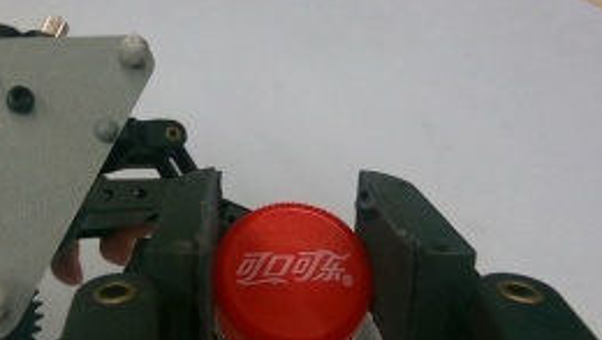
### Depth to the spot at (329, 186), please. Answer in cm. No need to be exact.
31cm

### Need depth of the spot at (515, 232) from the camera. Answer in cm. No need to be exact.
30cm

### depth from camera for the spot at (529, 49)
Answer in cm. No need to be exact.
38cm

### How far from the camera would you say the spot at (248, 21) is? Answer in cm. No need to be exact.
39cm

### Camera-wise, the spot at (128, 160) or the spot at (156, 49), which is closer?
the spot at (128, 160)

